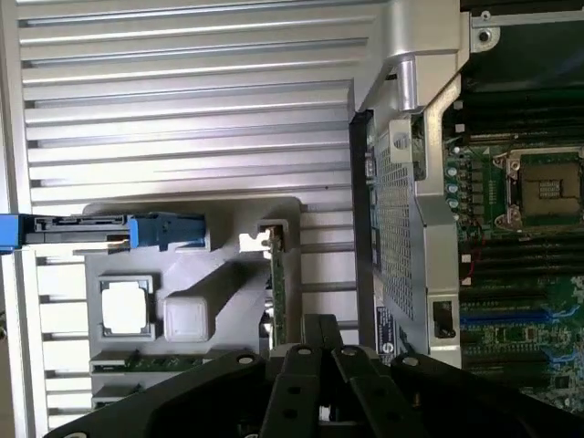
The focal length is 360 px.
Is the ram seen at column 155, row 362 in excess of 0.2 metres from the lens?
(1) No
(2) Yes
(2)
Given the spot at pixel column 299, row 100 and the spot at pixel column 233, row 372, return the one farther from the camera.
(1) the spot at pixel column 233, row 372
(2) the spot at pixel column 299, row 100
(2)
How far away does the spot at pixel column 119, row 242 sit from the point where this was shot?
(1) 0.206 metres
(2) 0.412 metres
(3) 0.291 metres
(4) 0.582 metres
(1)
